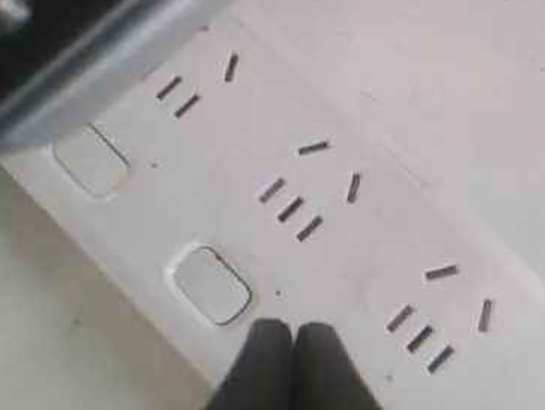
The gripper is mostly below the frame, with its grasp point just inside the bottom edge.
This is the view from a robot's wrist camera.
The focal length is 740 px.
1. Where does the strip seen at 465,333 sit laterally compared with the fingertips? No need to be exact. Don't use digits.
Right by four centimetres.
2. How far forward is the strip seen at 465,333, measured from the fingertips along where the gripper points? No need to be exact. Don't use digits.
Six centimetres.
